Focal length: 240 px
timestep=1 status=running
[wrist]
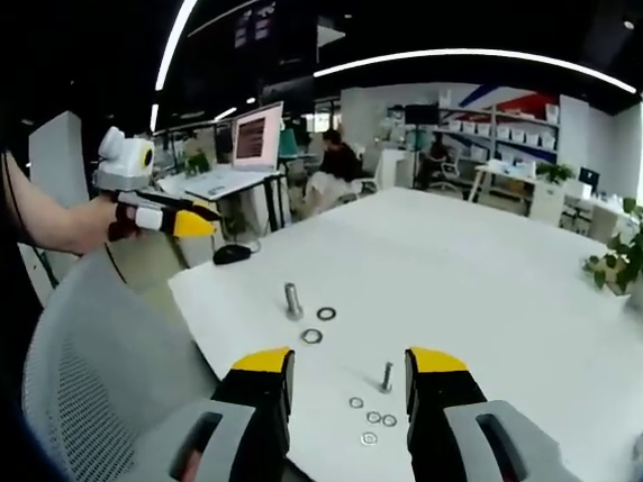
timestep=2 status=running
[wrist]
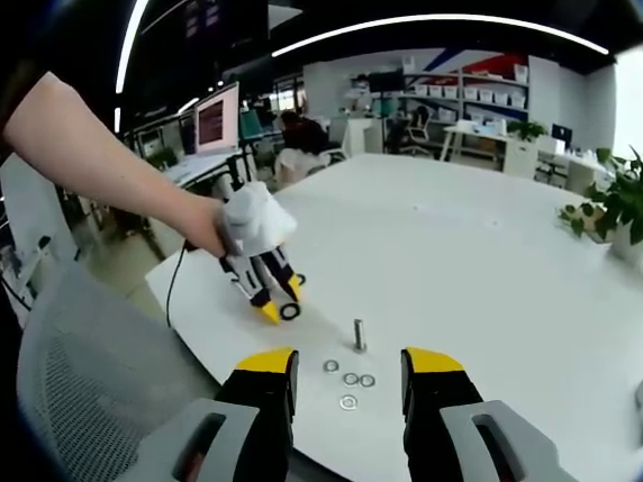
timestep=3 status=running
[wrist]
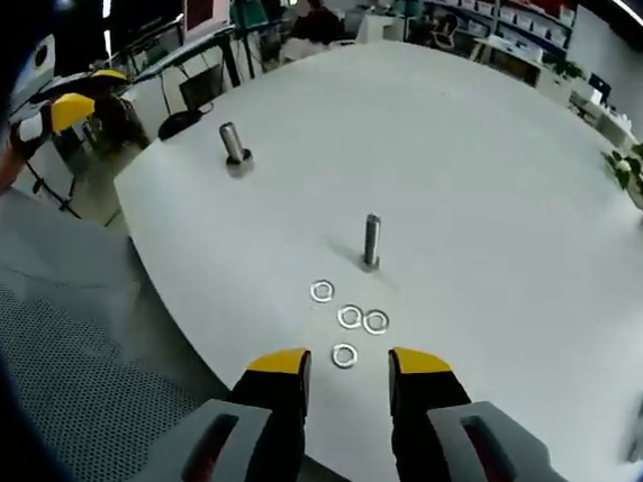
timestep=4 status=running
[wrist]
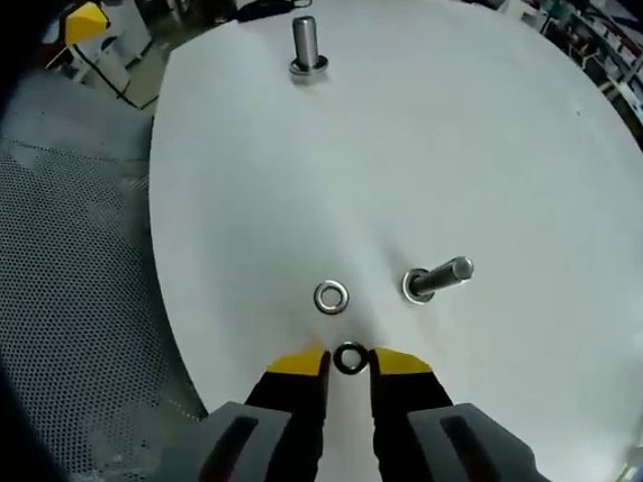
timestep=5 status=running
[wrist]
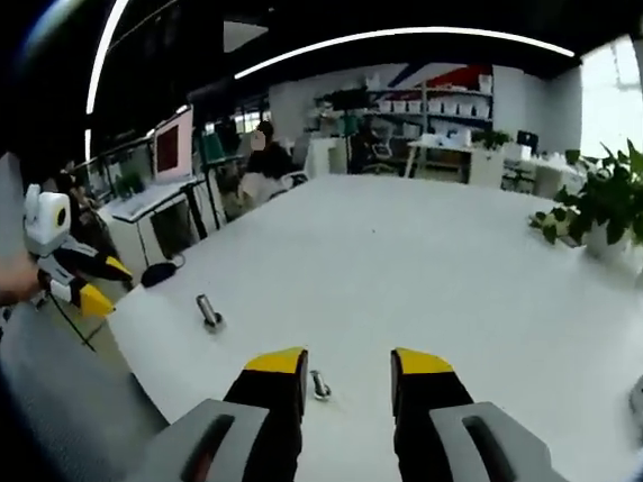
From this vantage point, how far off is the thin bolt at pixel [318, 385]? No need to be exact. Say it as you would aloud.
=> twenty-three centimetres
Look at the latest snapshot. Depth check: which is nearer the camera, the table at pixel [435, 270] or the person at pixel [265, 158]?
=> the table
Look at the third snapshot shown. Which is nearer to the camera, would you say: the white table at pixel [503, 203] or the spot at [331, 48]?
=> the white table at pixel [503, 203]
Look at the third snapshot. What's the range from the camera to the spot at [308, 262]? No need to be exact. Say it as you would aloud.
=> twenty-one centimetres
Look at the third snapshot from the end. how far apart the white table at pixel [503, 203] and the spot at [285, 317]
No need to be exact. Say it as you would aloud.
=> twenty-seven centimetres
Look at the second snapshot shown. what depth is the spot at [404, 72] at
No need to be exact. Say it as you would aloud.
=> four hundred twenty-one centimetres
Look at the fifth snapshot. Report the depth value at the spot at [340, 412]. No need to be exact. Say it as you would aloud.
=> twenty-two centimetres
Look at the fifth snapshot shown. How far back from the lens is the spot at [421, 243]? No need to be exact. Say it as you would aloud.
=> fifty-three centimetres
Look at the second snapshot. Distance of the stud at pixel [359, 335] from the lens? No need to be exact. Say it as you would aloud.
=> twenty-seven centimetres
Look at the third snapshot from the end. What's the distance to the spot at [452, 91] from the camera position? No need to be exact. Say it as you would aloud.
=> forty centimetres
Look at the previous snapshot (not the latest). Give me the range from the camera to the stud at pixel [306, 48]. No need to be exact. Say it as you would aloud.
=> fifteen centimetres
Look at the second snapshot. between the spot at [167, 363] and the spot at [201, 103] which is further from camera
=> the spot at [201, 103]
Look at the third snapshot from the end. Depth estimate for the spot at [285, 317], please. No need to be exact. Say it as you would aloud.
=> eighteen centimetres
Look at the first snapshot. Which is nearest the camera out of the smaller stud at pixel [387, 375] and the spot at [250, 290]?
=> the smaller stud at pixel [387, 375]
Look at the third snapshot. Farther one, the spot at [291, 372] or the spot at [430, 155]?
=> the spot at [430, 155]
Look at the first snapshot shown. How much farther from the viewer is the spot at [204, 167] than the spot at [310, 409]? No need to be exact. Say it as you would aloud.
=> two hundred sixty-four centimetres
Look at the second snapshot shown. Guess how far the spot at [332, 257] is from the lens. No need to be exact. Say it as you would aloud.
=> forty-seven centimetres
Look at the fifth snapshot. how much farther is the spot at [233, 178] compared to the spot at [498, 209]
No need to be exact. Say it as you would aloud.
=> two hundred thirty centimetres
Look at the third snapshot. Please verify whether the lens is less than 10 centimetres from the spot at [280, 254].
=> nope
